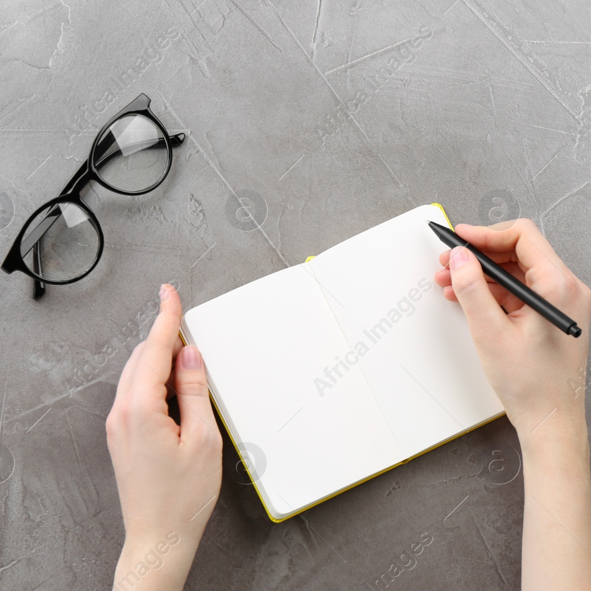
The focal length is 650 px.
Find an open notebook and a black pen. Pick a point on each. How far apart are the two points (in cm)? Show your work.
Open notebook: at (342, 365), depth ≈ 45.0 cm
Black pen: at (509, 281), depth ≈ 41.6 cm
Offset in the image plane ≈ 12.2 cm
Depth offset = 45.0 − 41.6 = 3.4 cm
Distance = √(offset in the image plane² + depth offset²) = √(12.2² + 3.4²) = 12.7 cm
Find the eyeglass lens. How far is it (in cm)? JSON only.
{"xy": [62, 243], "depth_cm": 47.6}
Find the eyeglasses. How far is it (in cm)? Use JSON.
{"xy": [72, 219], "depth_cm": 47.2}
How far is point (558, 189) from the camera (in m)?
0.500
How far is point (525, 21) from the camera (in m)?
0.506
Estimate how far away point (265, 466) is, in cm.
44.2
